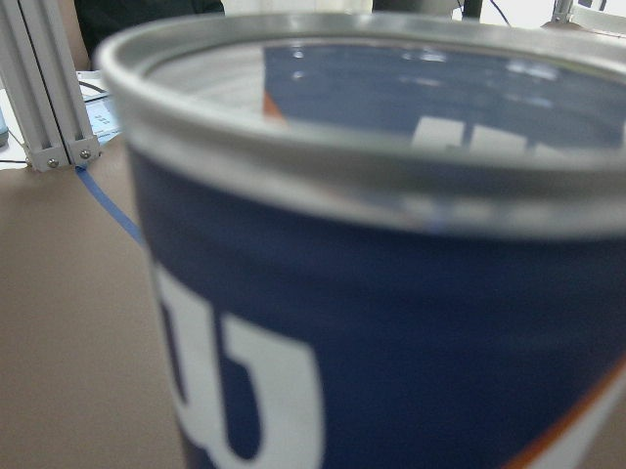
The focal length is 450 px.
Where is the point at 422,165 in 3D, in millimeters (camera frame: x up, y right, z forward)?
(23, 35, 145)

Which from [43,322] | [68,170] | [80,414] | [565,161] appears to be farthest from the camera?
[68,170]

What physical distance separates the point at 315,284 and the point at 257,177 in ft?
0.123

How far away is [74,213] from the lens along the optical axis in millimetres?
410

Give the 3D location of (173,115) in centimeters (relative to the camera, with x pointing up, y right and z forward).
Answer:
(4.0, -4.6, 15.0)

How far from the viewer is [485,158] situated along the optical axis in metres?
0.150

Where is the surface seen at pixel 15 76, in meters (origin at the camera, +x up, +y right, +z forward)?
(0.146, -0.272, 0.412)

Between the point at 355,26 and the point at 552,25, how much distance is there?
1110mm

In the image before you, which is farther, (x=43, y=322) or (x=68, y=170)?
(x=68, y=170)

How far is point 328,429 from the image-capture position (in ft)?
0.460

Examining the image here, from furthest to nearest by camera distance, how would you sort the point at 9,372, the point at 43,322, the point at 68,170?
1. the point at 68,170
2. the point at 43,322
3. the point at 9,372

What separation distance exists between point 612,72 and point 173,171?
0.238m

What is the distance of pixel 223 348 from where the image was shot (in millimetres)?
150

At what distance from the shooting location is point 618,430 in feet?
0.802

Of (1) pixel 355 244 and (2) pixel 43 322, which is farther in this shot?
(2) pixel 43 322

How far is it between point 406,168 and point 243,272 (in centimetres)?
6.1

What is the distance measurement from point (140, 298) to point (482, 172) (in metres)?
0.258

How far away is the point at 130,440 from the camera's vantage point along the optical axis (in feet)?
0.779

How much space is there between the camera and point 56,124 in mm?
453

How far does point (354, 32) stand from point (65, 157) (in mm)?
366

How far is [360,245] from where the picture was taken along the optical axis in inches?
5.21

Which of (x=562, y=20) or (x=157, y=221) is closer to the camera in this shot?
(x=157, y=221)

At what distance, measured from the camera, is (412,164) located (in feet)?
0.472
